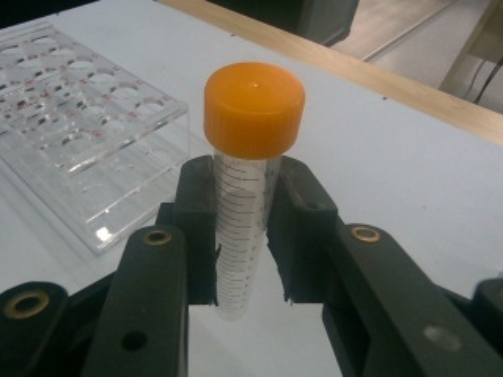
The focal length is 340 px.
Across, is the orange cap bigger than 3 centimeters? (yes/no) No
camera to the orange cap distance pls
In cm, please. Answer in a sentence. Along the camera's viewing axis, the orange cap is 6.0 centimeters out.
